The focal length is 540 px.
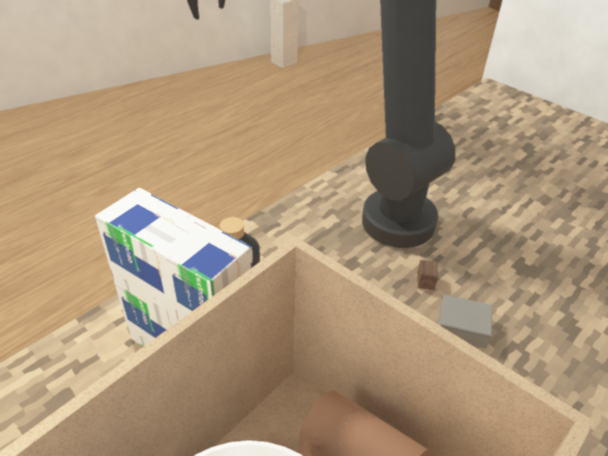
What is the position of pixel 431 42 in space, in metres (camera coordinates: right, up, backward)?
(0.166, 0.242, -0.707)

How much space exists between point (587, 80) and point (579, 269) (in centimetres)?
54.1

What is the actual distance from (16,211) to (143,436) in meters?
2.10

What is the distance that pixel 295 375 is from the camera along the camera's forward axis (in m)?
0.68

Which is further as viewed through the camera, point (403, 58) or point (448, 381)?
point (403, 58)

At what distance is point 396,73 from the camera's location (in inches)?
28.51

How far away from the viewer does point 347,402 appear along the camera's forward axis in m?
0.54

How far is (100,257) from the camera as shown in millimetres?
2086

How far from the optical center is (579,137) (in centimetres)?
113.6

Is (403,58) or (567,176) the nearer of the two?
(403,58)

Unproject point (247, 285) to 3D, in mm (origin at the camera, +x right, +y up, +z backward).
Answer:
(-52, -53, -502)

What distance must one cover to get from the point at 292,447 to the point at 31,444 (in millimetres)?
304

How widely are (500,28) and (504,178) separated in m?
0.45

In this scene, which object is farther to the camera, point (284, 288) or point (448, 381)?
point (284, 288)

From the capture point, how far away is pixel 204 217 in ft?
7.50

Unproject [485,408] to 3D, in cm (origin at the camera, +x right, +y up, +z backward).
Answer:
(15.6, -15.5, -46.5)

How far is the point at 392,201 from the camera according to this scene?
0.84 m

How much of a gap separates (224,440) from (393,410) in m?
0.20

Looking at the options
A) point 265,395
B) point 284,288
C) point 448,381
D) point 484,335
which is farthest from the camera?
point 484,335

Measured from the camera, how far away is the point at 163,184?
2447 mm

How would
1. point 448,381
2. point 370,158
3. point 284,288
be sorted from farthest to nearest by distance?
point 370,158
point 284,288
point 448,381

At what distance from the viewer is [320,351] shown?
0.61 m

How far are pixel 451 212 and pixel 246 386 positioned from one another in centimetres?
50.6
